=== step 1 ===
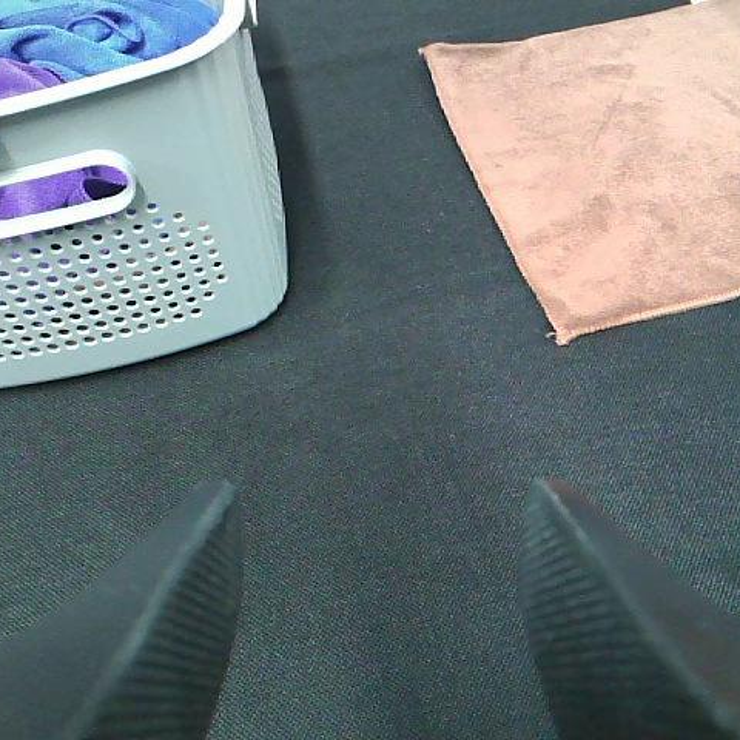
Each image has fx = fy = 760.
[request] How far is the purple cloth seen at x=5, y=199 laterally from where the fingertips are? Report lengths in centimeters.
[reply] 17.7 cm left.
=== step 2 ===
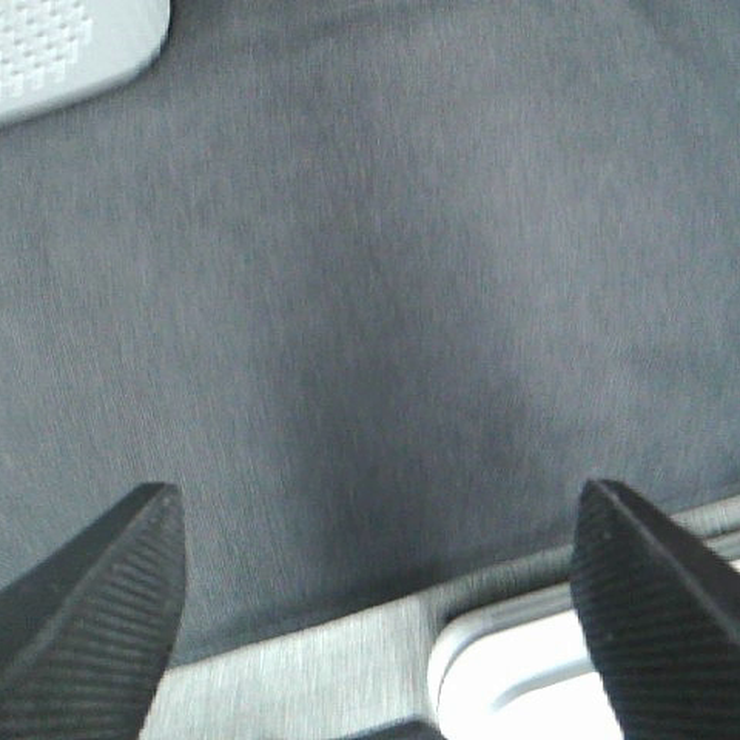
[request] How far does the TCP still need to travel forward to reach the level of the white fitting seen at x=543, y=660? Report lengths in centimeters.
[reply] About 15.2 cm.
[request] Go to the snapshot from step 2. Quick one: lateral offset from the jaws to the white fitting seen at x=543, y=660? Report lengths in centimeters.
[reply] 7.2 cm right.
